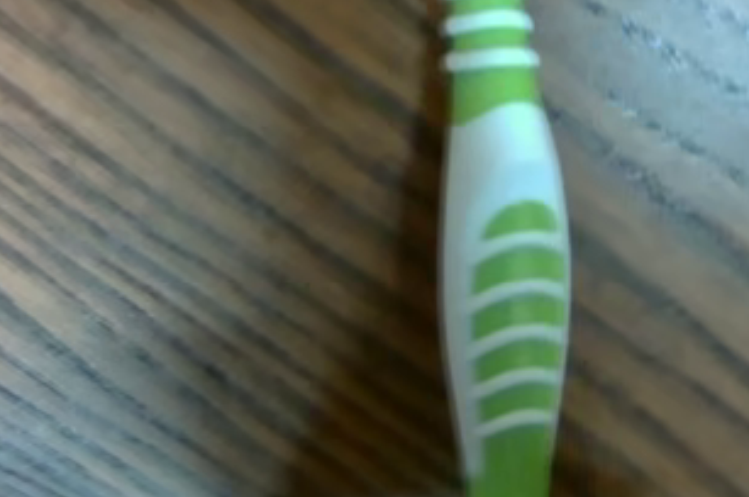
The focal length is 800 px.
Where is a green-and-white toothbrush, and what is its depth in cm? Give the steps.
Location: (506, 215)
Edges: (442, 253), (569, 253)
Apparent size = 569 − 442 = 127 px
True size ≈ 1.3 cm
Depth = focal length × true size / apparent size = 800 × 1.3 / 127 = 8.2 cm
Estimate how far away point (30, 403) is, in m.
0.093
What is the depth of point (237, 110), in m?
0.085
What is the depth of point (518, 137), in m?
0.080
